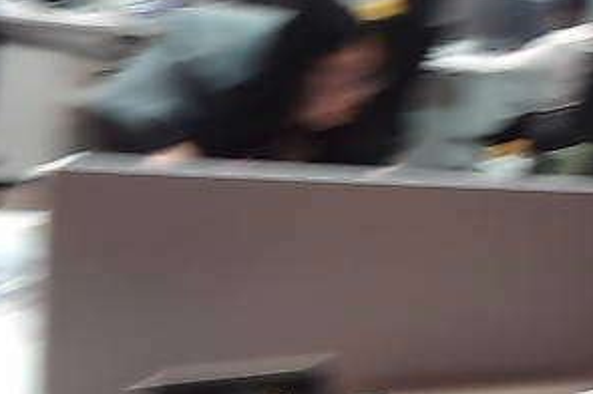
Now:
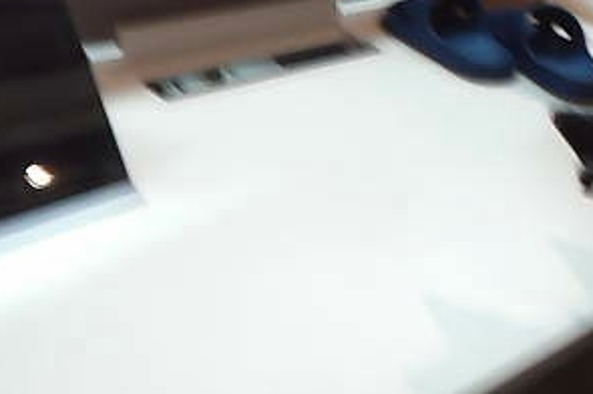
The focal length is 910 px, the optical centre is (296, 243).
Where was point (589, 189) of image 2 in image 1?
out of view
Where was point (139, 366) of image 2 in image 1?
out of view
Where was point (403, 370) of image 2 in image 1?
out of view
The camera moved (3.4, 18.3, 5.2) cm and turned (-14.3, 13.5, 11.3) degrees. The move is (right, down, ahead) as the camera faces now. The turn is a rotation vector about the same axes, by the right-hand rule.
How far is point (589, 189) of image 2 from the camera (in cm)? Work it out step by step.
Same point in image 1: out of view, so can't triangulate
Estimated depth ≈ 69.6 cm
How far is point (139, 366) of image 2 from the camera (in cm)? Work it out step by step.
Same point in image 1: out of view, so can't triangulate
Estimated depth ≈ 67.1 cm
